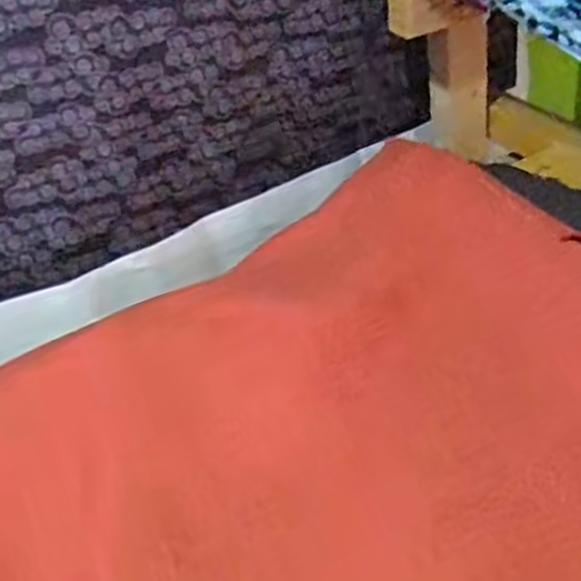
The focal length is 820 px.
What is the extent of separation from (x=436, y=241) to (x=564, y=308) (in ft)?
0.421

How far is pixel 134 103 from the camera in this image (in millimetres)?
805

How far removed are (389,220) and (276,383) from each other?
0.207 m

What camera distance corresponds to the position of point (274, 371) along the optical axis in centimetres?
61.7

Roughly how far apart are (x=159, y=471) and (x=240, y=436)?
0.188ft

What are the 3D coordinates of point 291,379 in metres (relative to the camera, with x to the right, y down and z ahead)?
(0.001, 0.065, 0.610)

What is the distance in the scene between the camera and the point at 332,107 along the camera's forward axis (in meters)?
0.933

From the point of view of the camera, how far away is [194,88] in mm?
835

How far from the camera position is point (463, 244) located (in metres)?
0.691

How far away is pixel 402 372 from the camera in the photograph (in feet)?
1.988

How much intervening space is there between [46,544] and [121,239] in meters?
0.408

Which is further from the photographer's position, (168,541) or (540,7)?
(540,7)

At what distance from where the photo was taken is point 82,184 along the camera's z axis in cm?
81.8

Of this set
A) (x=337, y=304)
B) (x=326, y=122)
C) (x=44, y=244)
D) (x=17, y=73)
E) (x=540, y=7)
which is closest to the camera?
(x=540, y=7)

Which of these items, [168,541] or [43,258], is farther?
[43,258]

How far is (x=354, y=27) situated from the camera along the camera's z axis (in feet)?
2.927

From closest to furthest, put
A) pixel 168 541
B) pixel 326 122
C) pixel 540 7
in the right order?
pixel 168 541 → pixel 540 7 → pixel 326 122

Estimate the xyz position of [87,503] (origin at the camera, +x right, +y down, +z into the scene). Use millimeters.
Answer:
(-128, 135, 545)

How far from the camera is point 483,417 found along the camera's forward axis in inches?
22.84

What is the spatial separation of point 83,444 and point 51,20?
0.371m

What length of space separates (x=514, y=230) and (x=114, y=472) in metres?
0.372

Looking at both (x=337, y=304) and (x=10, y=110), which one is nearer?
(x=337, y=304)

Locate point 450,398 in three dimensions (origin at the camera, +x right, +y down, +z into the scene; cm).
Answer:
(11.5, 7.8, 59.1)
